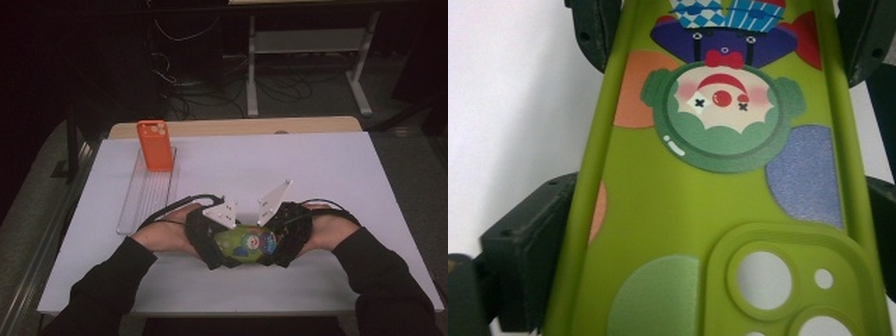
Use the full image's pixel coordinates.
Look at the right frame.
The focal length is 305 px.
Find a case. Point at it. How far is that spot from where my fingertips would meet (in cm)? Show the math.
Where the fingertips would meet: pixel (713, 188), depth: about 11.4 cm
Case: pixel (699, 203), depth: about 7.2 cm
Forward = object depth - fingertip depth = 7.2 - 11.4 = -4.2 cm
Right of the fingertips: about -0.7 cm
Down from the fingertips: about 0.1 cm
Total distance = sqrt(forward^2 + right^2 + down^2) = sqrt((-4.2)^2 + (-0.7)^2 + 0.1^2) = 4.3 cm
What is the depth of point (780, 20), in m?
0.097
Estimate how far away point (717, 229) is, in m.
0.069
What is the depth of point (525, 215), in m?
0.064
